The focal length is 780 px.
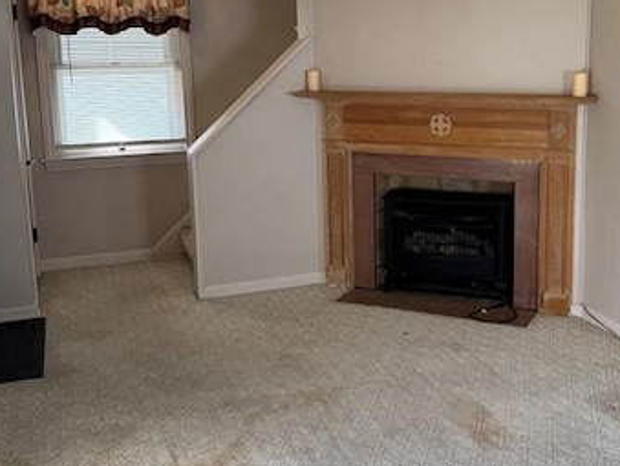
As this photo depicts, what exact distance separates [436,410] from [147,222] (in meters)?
3.01

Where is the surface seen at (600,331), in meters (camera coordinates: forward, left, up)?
(3.98, -1.52, -0.51)

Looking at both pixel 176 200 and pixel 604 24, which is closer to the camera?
pixel 604 24

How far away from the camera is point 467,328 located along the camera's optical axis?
412 centimetres

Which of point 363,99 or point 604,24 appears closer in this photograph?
point 604,24

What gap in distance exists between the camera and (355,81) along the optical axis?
456cm

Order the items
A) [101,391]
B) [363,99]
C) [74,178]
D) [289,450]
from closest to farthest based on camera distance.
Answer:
[289,450]
[101,391]
[363,99]
[74,178]

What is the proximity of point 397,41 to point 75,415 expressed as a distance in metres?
2.57

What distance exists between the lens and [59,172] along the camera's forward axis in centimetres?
539

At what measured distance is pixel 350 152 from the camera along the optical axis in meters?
4.65

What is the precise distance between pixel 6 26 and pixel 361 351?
99.5 inches

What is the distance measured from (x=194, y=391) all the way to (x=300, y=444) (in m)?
0.70

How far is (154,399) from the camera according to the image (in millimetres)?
3515

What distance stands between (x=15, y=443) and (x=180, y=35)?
9.91 ft

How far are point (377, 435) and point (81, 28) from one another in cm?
340

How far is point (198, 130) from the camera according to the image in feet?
18.1

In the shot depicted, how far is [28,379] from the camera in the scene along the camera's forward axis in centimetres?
379

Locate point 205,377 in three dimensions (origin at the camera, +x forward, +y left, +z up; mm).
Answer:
(3709, 472, -659)

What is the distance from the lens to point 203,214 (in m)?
4.67

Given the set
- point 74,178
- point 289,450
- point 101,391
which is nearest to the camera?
point 289,450

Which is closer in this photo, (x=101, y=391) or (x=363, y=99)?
(x=101, y=391)

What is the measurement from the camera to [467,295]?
15.0ft

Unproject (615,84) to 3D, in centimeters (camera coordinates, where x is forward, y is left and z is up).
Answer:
(372, -153, 74)
